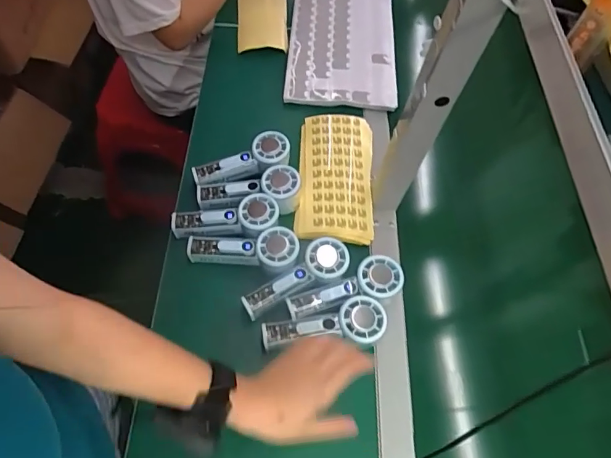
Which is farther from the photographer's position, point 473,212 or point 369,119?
point 473,212

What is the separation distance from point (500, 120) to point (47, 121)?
5.125 ft

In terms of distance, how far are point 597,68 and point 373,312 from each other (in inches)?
23.97

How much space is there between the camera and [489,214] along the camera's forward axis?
1865mm

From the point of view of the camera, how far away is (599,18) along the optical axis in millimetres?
766

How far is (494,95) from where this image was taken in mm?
1663

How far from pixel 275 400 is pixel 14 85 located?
1.33 meters

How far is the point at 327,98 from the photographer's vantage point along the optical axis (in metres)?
0.80

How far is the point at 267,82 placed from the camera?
843 mm

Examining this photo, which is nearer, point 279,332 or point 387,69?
point 279,332

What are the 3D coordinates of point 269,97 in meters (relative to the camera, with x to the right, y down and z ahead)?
(-0.071, -0.250, 0.844)

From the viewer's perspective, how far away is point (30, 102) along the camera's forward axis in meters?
1.31

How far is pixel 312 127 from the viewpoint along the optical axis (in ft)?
2.52

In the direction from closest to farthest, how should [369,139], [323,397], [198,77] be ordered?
[323,397] → [369,139] → [198,77]

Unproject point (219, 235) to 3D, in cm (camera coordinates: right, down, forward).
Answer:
(-12.5, 0.9, 64.5)

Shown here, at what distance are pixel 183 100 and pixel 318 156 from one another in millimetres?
430

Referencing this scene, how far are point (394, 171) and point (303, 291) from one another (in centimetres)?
21.3

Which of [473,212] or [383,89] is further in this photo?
[473,212]

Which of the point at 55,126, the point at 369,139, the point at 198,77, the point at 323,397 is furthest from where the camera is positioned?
the point at 55,126

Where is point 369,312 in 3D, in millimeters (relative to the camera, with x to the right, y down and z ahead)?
(75, 102, 579)

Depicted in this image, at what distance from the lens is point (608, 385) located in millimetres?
790

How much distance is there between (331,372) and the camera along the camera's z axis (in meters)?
0.47

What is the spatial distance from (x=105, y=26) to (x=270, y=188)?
52.9 centimetres
